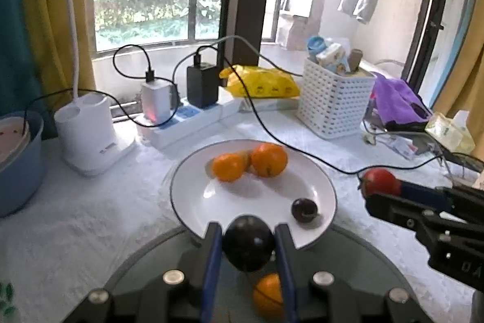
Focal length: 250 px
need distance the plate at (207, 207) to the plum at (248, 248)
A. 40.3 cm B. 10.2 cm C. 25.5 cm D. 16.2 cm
D. 16.2 cm

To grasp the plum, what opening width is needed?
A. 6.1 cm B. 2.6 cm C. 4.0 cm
B. 2.6 cm

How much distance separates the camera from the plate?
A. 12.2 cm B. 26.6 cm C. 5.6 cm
B. 26.6 cm

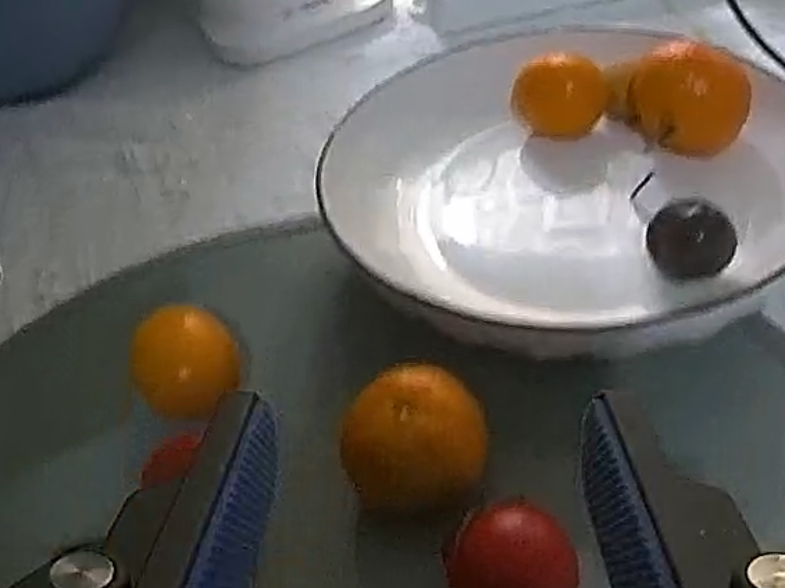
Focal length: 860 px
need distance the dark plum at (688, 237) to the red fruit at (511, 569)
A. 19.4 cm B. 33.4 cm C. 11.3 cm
C. 11.3 cm

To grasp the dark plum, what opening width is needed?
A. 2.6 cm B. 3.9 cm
A. 2.6 cm

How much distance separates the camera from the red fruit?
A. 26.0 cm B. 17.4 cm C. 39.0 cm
B. 17.4 cm

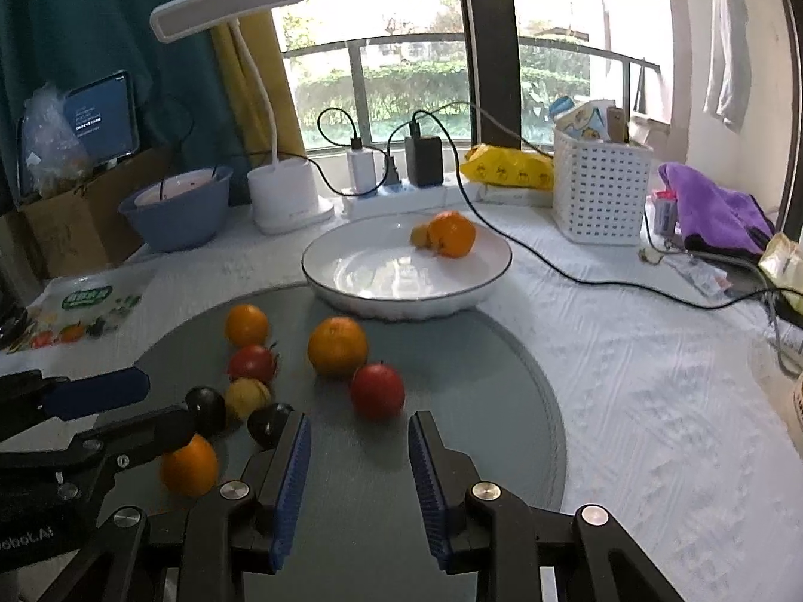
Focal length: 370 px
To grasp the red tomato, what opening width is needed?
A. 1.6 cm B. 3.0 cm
B. 3.0 cm

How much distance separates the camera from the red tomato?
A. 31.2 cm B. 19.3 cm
B. 19.3 cm

